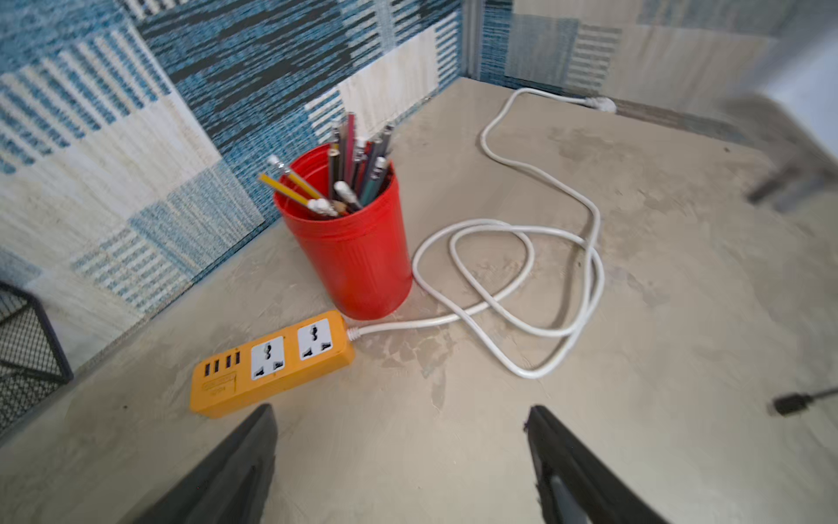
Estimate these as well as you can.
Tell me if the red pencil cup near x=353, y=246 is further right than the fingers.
Nope
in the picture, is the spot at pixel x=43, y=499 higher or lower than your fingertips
Lower
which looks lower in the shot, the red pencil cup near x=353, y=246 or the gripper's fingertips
The gripper's fingertips
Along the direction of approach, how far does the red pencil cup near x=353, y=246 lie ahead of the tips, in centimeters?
Approximately 15.7 cm
